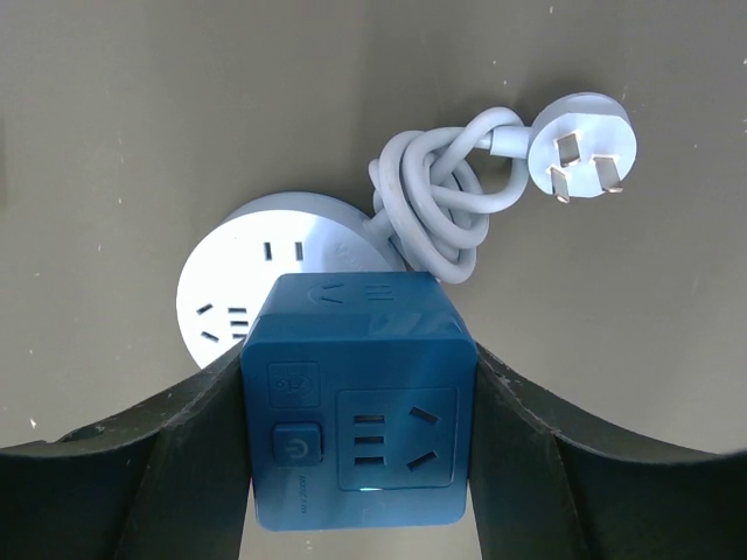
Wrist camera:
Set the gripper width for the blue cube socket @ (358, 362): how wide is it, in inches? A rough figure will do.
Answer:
2
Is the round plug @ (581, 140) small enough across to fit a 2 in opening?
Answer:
yep
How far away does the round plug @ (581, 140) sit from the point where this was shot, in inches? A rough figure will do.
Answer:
6
